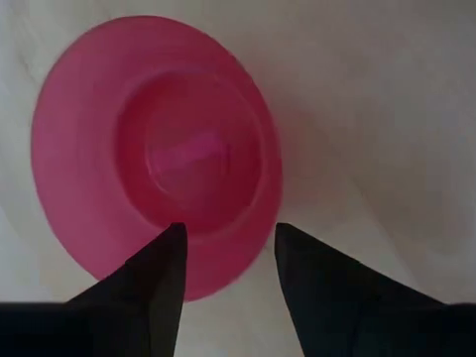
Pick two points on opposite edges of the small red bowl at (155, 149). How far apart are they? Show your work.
Actual size ≈ 12.1 cm
Edge pixels: (32, 123), (281, 185)
Apparent size = √((281 − 32)² + (185 − 123)²) = 257 px
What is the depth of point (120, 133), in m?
0.17
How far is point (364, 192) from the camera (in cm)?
14.4
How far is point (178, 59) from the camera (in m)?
0.15
